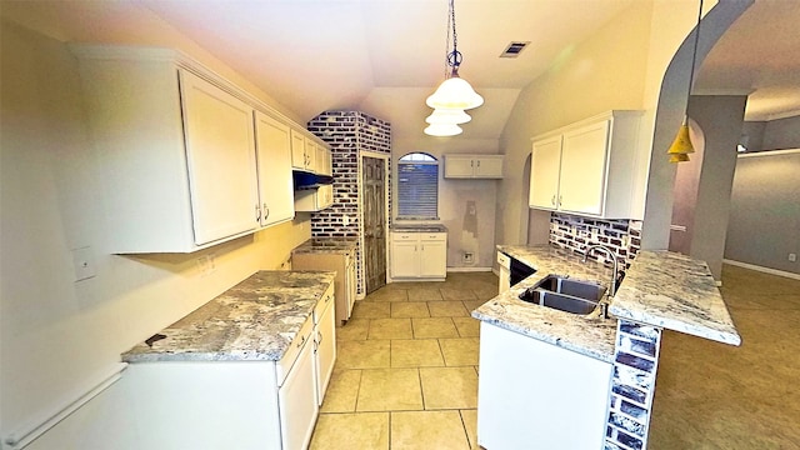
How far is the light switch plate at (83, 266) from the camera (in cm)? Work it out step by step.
Endpoints: (82, 246), (86, 279)
Actual size ≈ 13.4 cm
Apparent size = √((86 − 82)² + (279 − 246)²) = 33 px
Focal length ≈ 300 px
Distance = focal length × actual size / apparent size = 300 × 13.4 / 33 = 121.8 cm
